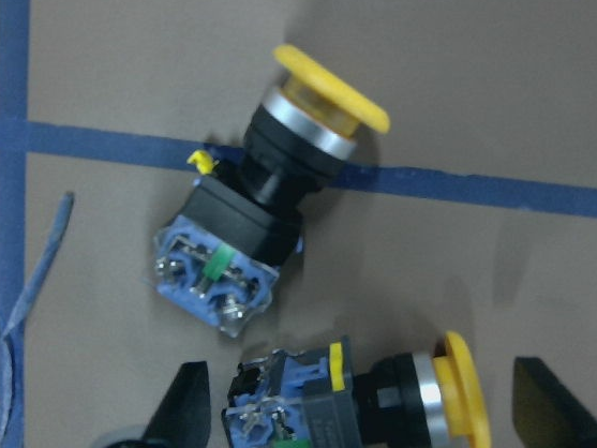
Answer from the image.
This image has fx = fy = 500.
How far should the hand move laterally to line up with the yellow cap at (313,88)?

left: 0.013 meters

